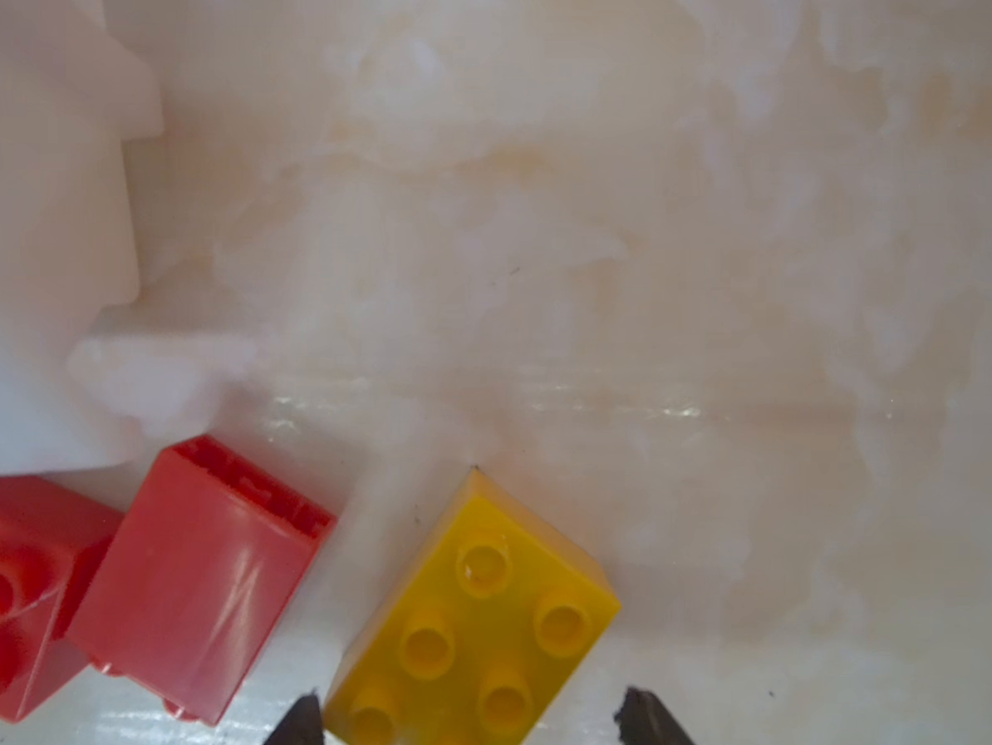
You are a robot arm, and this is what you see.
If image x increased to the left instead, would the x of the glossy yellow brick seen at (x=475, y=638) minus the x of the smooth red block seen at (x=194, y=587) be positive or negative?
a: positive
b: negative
b
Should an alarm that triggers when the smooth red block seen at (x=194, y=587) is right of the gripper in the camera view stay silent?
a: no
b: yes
b
